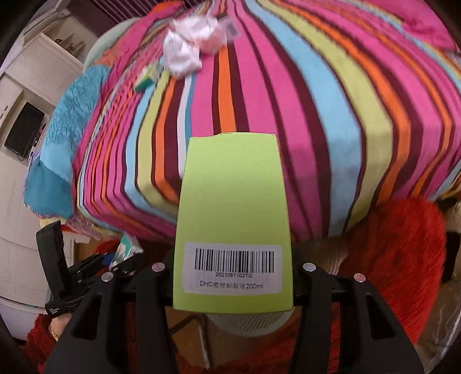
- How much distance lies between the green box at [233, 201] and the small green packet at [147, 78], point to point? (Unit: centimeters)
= 35.0
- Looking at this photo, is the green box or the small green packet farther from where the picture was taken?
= small green packet
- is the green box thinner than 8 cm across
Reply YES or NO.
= YES.
